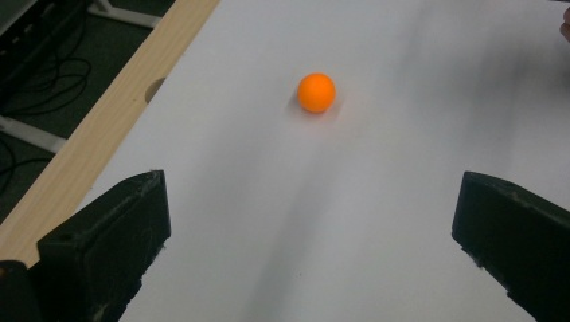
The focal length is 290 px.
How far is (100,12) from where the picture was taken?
152.2 centimetres

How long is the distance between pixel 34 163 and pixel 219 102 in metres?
1.28

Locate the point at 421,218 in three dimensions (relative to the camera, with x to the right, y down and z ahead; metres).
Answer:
(0.125, 0.052, 0.266)

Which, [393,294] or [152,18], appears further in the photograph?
[152,18]

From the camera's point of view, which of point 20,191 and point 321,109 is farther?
point 20,191

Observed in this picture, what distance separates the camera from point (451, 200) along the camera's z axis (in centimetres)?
26.9

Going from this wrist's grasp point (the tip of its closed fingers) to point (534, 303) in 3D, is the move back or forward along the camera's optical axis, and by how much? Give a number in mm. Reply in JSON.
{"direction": "back", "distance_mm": 55}

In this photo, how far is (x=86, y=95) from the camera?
1309 millimetres

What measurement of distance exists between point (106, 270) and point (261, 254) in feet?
0.72

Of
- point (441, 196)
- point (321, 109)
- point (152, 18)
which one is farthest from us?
point (152, 18)

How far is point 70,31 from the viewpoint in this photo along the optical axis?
1.51m

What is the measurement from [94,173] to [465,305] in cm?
40.8

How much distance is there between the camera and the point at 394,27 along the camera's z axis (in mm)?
358

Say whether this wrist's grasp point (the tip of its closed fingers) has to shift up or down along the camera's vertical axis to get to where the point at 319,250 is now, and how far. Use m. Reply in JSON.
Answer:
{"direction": "down", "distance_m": 0.074}

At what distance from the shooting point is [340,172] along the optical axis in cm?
29.3

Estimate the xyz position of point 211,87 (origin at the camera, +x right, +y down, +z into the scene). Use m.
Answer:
(-0.090, -0.090, 0.358)

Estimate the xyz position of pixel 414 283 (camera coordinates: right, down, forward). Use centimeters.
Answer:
(10.9, 10.4, 24.5)

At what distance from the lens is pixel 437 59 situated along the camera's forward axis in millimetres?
333

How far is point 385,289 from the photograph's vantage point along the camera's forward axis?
0.807 feet

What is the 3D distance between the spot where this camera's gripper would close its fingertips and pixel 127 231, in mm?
66

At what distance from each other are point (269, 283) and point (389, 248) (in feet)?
0.36

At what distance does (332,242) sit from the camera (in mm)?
267

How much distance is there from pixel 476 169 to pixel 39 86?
1.77 m

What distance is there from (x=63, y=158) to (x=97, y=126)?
0.188ft

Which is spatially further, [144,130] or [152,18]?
[152,18]

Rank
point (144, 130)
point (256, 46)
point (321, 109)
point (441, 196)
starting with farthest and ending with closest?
point (256, 46) → point (144, 130) → point (321, 109) → point (441, 196)

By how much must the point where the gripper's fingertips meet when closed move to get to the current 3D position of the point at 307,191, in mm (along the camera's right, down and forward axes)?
(12, 22, 176)
